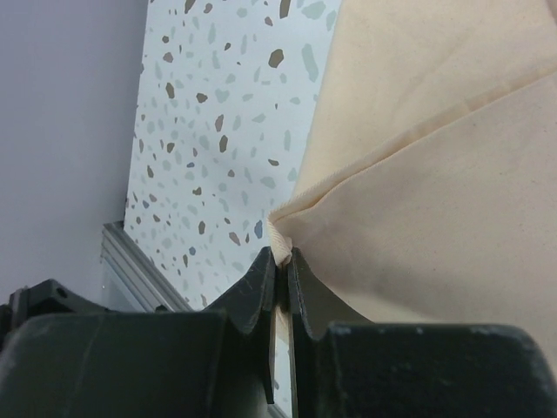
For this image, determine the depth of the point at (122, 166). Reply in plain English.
Looking through the camera, the point at (122, 166) is about 57.6 centimeters away.
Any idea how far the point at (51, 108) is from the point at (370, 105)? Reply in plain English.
The distance separating the point at (51, 108) and the point at (370, 105) is roughly 42.7 centimeters.
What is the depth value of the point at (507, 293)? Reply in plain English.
The z-distance from the camera to the point at (507, 293) is 19.6 centimeters.
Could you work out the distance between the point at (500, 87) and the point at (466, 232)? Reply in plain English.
Measured in 3D, the distance from the point at (500, 87) to the point at (466, 232) is 8.3 centimeters.
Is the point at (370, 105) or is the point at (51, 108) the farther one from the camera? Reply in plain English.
Between the point at (370, 105) and the point at (51, 108), the object deeper in the scene is the point at (51, 108).
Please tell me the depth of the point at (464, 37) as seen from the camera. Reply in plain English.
The point at (464, 37) lies at roughly 19.5 centimeters from the camera.
